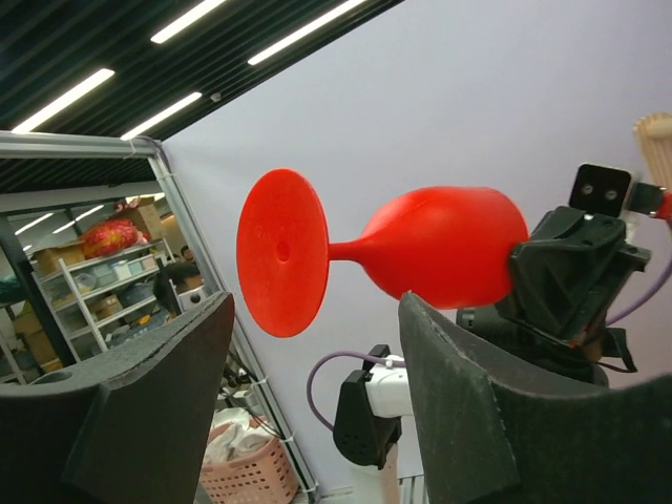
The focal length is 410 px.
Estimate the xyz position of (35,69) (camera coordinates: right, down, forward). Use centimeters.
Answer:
(-173.1, -104.3, 234.8)

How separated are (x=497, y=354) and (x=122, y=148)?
880 millimetres

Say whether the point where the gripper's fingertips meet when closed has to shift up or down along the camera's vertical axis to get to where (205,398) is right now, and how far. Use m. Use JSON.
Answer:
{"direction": "down", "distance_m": 0.023}

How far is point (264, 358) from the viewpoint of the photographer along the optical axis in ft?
3.17

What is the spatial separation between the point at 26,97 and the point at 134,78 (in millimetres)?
682

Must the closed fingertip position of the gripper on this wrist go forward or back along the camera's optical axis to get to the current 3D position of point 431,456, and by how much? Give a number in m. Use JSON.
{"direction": "back", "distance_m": 0.044}

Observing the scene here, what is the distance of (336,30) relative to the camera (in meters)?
3.45

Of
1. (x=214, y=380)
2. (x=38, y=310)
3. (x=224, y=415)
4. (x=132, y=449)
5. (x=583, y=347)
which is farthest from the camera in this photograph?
(x=38, y=310)

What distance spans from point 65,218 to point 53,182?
1.255 feet

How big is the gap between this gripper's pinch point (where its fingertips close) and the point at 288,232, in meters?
0.04

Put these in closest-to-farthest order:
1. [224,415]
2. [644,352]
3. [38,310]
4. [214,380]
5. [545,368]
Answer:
1. [214,380]
2. [545,368]
3. [644,352]
4. [224,415]
5. [38,310]

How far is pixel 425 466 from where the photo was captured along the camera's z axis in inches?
4.35

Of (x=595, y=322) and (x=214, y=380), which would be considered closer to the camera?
(x=214, y=380)

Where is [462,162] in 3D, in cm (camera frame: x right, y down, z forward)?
(24.0, -16.2, 75.5)

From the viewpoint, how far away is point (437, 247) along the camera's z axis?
9.35 inches

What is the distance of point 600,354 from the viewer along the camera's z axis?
0.35 m

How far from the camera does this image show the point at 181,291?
0.96 metres

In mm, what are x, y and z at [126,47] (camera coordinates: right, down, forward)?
(-1300, -1269, 2544)

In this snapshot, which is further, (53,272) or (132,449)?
(53,272)

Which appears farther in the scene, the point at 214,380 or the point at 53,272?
the point at 53,272

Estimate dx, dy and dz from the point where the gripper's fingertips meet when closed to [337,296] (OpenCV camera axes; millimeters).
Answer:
(16, 82, 733)

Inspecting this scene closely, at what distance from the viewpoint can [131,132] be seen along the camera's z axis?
382.1 cm

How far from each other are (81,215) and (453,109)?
4.35m

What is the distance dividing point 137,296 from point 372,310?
3900mm

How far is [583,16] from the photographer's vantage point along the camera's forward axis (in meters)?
0.66

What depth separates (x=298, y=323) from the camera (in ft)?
0.57

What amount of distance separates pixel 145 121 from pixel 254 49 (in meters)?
1.25
